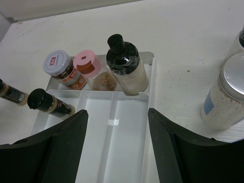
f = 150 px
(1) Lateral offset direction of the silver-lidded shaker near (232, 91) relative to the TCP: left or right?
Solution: right
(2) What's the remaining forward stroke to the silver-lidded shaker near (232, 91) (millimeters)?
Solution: roughly 18 millimeters
